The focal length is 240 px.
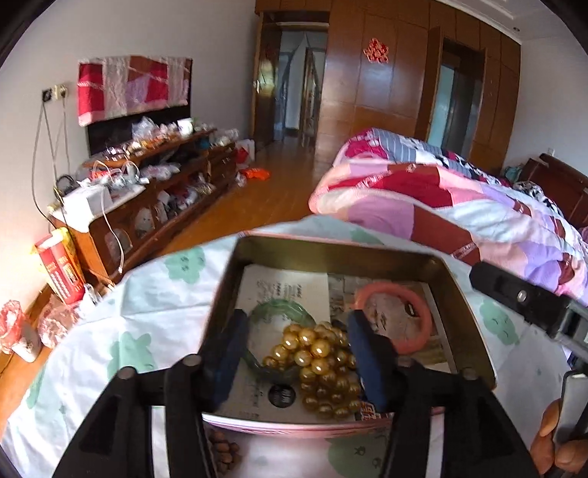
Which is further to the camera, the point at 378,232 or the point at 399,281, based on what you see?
the point at 378,232

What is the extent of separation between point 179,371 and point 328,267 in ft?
0.583

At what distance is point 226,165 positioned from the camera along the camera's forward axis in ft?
5.594

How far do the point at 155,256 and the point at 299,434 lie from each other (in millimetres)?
1235

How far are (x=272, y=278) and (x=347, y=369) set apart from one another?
0.110 meters

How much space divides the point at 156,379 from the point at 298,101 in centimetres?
414.1

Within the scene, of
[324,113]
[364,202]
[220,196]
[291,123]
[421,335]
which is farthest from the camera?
[291,123]

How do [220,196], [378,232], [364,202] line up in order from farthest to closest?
1. [220,196]
2. [364,202]
3. [378,232]

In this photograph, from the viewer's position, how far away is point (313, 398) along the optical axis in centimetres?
12.3

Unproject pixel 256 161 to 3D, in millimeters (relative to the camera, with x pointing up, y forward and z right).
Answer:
(902, 2601, -437)

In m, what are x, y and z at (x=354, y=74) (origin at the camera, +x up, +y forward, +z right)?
(1.902, 2.158, 0.685)

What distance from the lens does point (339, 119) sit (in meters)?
2.517

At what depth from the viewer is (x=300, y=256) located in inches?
8.56

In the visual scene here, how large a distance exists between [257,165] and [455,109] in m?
2.846

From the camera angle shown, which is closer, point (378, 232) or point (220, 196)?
point (378, 232)

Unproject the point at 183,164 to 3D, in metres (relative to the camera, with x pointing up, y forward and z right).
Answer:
(0.468, 1.287, -0.676)

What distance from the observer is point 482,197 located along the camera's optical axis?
536 mm

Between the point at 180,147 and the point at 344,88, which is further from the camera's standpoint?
the point at 344,88

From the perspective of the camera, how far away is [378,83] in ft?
6.989

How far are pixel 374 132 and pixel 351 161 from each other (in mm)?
715

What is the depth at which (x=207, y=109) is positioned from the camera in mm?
1781

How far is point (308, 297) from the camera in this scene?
204 millimetres

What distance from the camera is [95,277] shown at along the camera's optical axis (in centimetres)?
84.9
